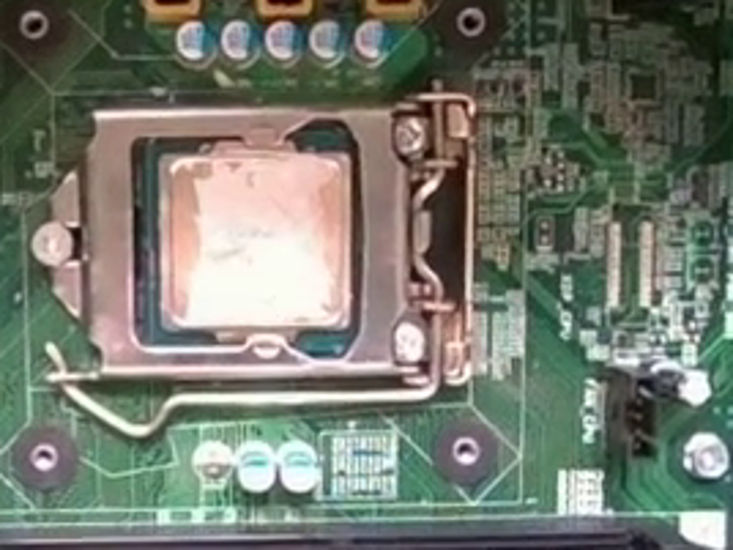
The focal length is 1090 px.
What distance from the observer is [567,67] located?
0.640 ft

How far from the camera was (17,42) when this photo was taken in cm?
18.1

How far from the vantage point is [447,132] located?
18.8cm

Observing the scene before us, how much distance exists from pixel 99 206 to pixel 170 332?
0.025m

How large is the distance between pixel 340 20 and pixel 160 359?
6.6 centimetres

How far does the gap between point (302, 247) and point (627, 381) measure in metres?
0.061

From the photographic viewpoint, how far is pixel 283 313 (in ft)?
0.608

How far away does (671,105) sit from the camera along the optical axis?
0.198 metres

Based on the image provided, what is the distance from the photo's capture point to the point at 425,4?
0.624ft

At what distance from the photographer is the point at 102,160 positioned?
180 mm

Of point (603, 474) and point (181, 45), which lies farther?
point (603, 474)

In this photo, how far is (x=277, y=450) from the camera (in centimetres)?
19.0

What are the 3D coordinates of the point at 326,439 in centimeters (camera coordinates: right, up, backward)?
(-0.7, -2.9, -19.2)

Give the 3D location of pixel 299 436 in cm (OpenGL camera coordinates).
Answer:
(-1.2, -2.9, -19.1)

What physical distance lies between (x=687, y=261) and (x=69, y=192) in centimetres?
10.9

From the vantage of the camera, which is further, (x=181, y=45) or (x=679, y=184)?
(x=679, y=184)

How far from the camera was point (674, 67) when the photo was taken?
19.8cm

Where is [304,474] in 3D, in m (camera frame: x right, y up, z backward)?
(-0.011, -0.034, -0.184)

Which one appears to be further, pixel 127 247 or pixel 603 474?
pixel 603 474

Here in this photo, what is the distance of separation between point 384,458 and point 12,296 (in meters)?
0.072

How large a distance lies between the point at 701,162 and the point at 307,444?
8.5 centimetres
